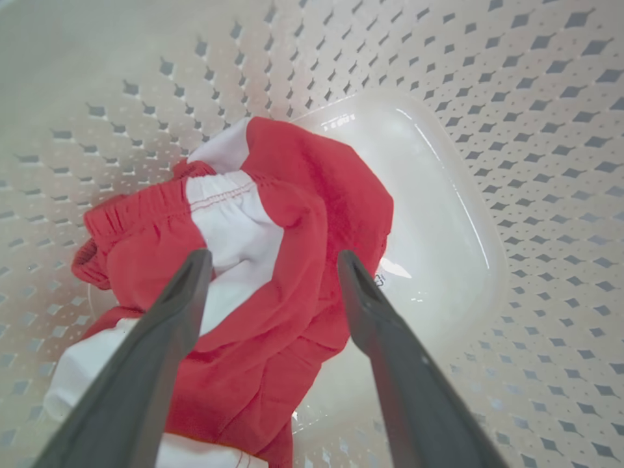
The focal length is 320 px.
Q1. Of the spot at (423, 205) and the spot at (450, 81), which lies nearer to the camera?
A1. Looking at the spot at (423, 205) and the spot at (450, 81), what sits nearer the lens is the spot at (450, 81).

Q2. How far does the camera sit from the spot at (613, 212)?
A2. The distance between the lens and the spot at (613, 212) is 16.3 cm.

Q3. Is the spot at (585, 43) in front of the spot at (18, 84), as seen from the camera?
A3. nope

